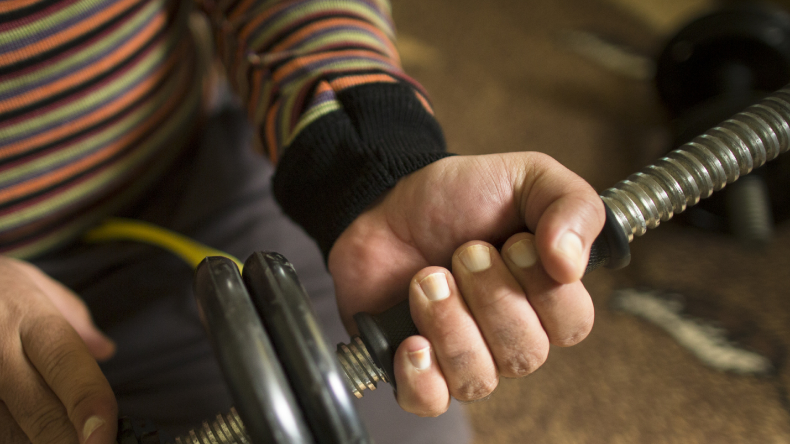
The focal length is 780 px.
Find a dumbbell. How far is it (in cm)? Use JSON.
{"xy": [320, 380], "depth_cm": 28.4}
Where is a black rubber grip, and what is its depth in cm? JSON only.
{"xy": [403, 325], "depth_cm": 34.7}
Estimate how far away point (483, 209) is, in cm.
36.3
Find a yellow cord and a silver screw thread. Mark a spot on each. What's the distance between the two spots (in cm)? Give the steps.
Yellow cord: pixel (154, 238), depth ≈ 46.0 cm
Silver screw thread: pixel (730, 151), depth ≈ 33.4 cm
Offset across the image ≈ 27.1 cm
Depth offset = 46.0 − 33.4 = 12.6 cm
Total distance = √(offset across the image² + depth offset²) = √(27.1² + 12.6²) = 29.9 cm
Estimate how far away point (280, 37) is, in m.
0.459
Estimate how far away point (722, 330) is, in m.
0.594
